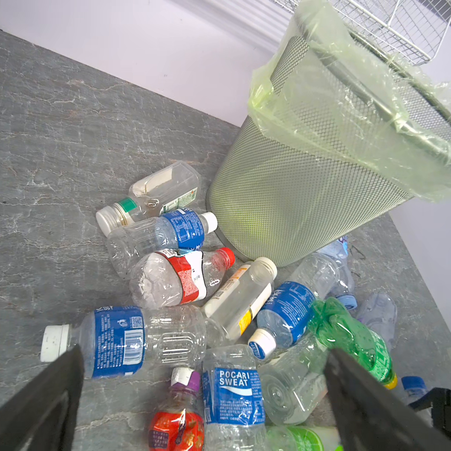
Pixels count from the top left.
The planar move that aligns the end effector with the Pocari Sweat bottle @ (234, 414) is 4 cm to the right and 19 cm down.
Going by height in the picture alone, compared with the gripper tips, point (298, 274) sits higher.
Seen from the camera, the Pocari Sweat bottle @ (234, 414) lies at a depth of 26 cm.
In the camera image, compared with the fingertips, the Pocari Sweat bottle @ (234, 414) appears lower.
